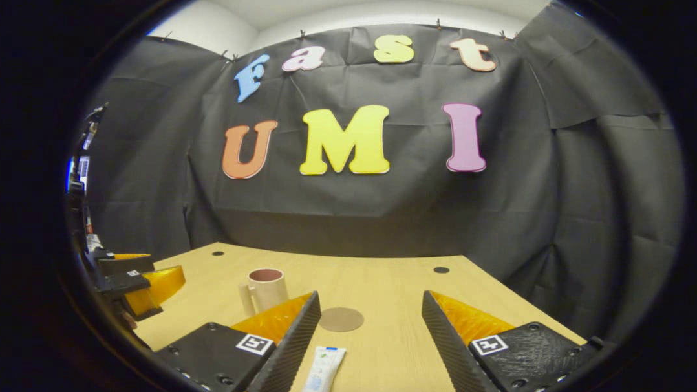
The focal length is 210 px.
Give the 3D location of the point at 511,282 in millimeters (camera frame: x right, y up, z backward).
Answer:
(669, -415, -600)

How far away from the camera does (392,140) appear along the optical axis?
762 mm

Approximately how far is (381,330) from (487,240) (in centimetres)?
58.6

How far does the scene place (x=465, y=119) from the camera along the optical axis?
660 mm

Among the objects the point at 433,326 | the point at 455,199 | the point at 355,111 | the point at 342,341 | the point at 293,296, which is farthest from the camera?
the point at 355,111

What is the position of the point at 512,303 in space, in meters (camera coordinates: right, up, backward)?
(0.370, -0.287, -0.305)

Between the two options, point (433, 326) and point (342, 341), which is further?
point (342, 341)

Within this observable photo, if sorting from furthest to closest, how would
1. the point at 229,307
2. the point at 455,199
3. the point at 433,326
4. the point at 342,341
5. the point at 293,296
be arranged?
the point at 455,199 → the point at 293,296 → the point at 229,307 → the point at 342,341 → the point at 433,326

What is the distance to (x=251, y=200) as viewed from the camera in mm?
841

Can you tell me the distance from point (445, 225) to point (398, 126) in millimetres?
468

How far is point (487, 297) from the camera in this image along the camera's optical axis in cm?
36.4

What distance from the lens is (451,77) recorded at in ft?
2.36

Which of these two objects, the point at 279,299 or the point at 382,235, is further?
the point at 382,235

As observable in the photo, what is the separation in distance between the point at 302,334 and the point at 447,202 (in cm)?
71.3

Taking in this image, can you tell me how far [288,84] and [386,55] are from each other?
1.697 feet

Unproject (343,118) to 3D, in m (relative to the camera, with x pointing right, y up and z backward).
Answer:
(-0.028, 0.368, -0.823)

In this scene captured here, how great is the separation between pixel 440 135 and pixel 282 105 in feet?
2.41

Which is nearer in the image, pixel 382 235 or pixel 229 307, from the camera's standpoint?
pixel 229 307

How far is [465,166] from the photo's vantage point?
0.66 meters

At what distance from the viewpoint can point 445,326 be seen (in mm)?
84

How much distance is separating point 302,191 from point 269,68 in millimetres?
898

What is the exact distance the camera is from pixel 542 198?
56.6 cm

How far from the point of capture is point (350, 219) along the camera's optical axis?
766mm
